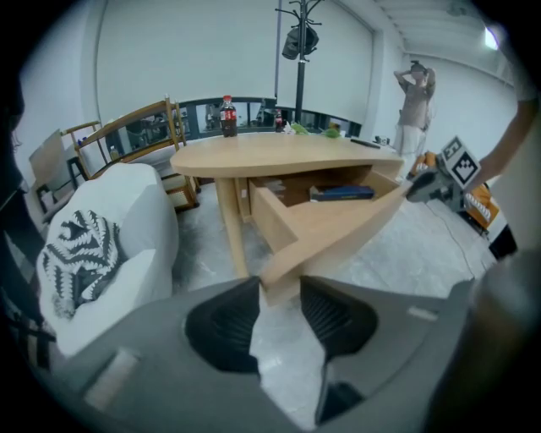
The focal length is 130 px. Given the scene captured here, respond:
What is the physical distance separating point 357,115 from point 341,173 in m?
2.24

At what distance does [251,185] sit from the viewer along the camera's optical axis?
0.20 m

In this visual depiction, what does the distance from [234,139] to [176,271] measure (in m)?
0.59

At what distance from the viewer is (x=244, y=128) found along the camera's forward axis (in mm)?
1250

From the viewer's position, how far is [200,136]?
3.493 feet

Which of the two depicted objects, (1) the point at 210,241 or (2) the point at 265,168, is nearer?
(2) the point at 265,168

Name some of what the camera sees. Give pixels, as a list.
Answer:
- black coat stand (300, 51)
- white upholstered sofa (136, 221)
- zebra-striped cushion (79, 259)

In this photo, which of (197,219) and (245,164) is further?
(197,219)

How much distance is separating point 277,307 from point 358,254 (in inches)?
17.98

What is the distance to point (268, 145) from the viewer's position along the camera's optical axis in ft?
0.88

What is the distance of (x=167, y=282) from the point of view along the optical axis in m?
0.30

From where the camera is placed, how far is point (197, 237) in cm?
59.9

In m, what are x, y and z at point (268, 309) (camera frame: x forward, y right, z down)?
(0.372, -0.034, 0.344)

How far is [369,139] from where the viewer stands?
182.7 centimetres

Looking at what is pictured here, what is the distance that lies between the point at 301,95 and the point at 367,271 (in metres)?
1.16

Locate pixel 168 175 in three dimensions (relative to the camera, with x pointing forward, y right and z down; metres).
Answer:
(0.812, -0.867, -0.273)

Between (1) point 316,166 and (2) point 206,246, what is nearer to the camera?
(1) point 316,166

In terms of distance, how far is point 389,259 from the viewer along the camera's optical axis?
524 mm
